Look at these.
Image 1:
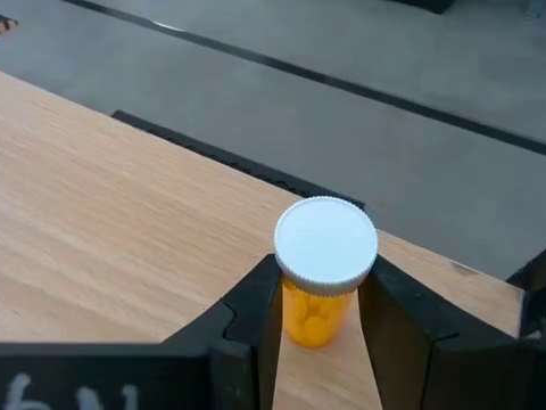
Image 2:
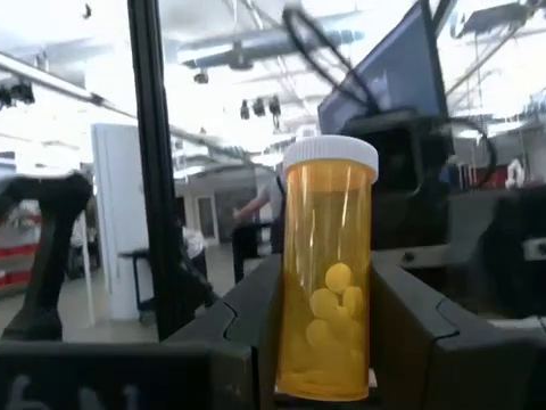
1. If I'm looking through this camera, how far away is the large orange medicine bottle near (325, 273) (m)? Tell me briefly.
The large orange medicine bottle near (325, 273) sits about 0.09 metres away.
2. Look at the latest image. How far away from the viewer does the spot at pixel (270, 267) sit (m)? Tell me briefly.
Around 0.10 metres.
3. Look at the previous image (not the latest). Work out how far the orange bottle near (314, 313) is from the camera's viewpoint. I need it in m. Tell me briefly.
The orange bottle near (314, 313) sits about 0.11 metres away.
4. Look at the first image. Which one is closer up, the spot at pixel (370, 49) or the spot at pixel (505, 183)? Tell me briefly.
Going with the spot at pixel (505, 183).
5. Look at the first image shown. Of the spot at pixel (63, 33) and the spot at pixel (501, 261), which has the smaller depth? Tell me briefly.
The spot at pixel (501, 261) is closest.
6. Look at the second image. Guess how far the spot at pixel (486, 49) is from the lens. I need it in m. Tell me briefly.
Around 4.16 metres.
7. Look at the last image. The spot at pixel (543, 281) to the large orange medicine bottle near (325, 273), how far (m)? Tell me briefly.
Approximately 0.13 metres.
